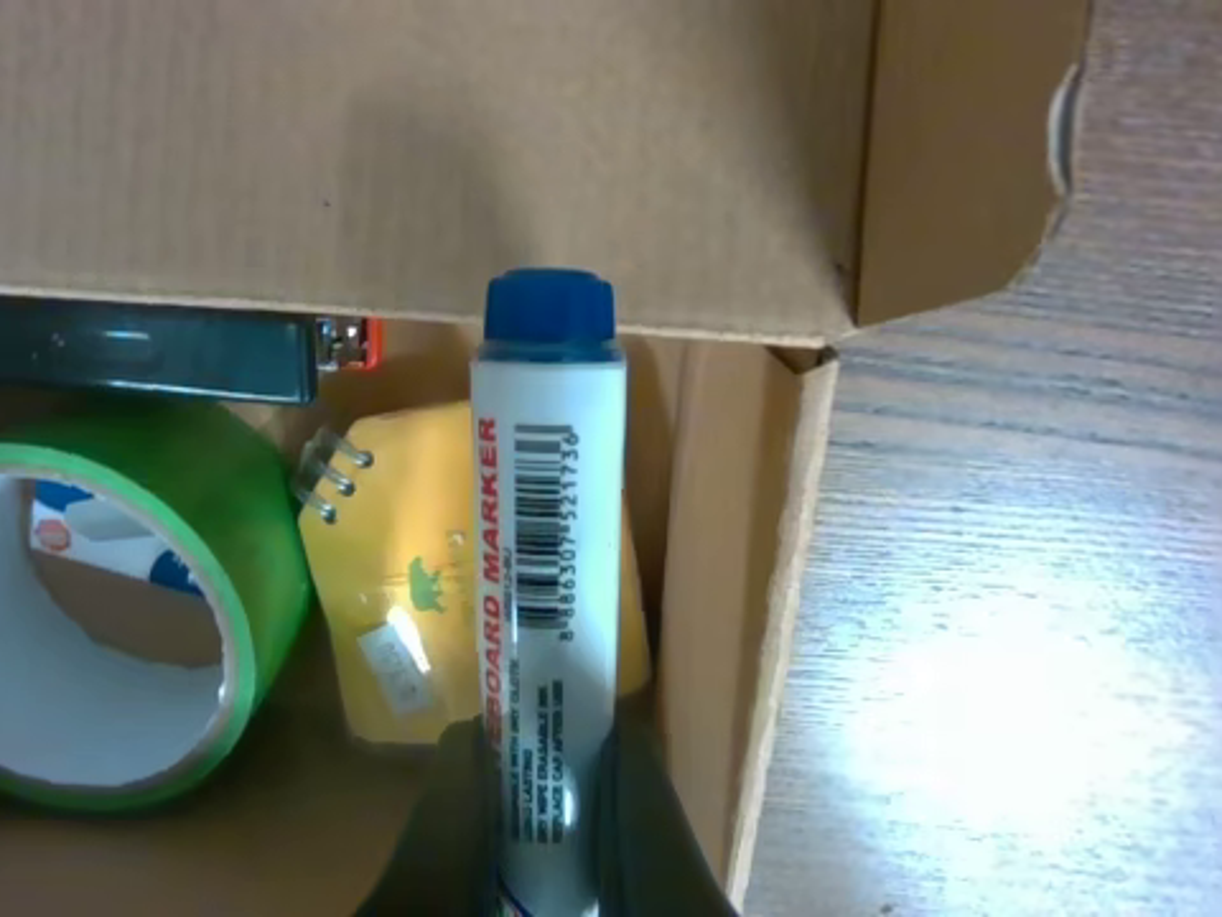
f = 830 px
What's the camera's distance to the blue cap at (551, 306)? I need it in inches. The camera sees the blue cap at (551, 306) at a depth of 2.9 inches.
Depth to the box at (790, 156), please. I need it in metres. The estimated depth of the box at (790, 156) from the camera is 0.106 metres.
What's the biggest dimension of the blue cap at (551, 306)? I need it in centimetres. The true length of the blue cap at (551, 306), not its pixel size, is 1.1 centimetres.
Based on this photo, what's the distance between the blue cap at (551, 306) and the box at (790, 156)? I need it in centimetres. The straight-line distance between the blue cap at (551, 306) and the box at (790, 156) is 5.2 centimetres.
